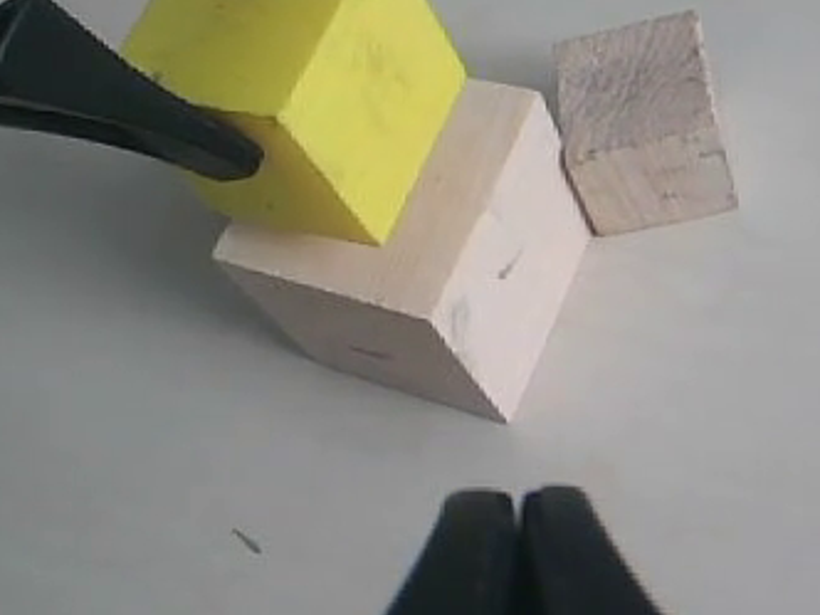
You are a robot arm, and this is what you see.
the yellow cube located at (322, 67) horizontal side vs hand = left
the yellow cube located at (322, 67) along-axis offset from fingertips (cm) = 19
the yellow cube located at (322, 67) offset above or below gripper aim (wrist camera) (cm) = 1 up
